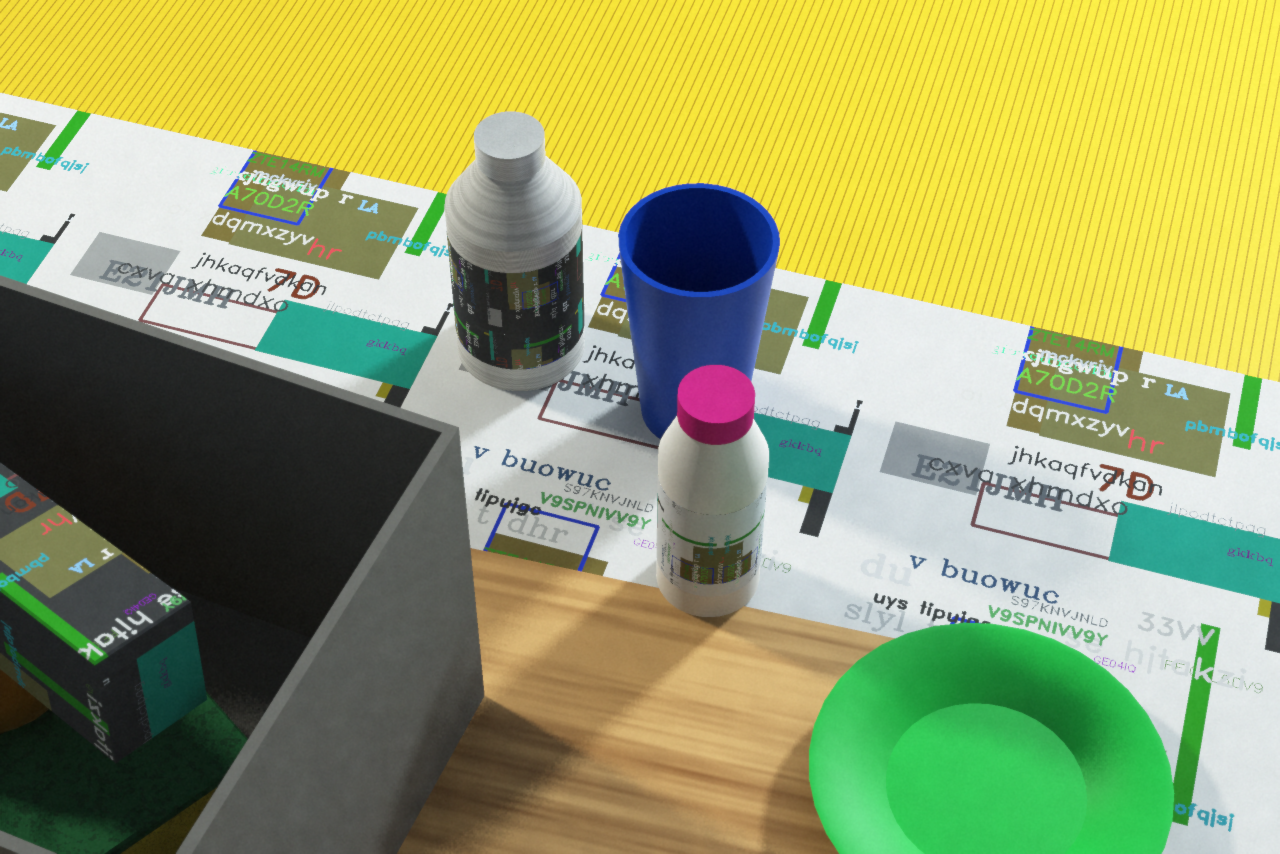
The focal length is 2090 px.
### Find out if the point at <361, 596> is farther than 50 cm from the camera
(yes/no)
Yes

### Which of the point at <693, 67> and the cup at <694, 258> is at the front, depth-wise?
cup at <694, 258>

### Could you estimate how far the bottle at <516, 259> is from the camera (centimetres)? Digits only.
90.1

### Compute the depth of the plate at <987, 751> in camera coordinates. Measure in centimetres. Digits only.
83.6

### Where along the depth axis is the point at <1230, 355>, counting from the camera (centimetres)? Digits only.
179.9

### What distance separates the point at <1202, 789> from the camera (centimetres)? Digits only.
83.2

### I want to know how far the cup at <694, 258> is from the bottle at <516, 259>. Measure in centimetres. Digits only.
8.1

